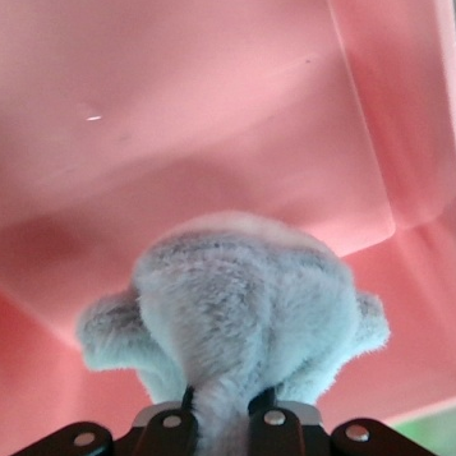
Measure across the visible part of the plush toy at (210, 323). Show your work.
Actual size ≈ 6.2 cm
Edges: (143, 256), (287, 400)
Size in pixels = √((287 - 143)² + (400 - 256)²) = 204 px
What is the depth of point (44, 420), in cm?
27.5
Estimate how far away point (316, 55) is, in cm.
21.1
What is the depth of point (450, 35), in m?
0.108
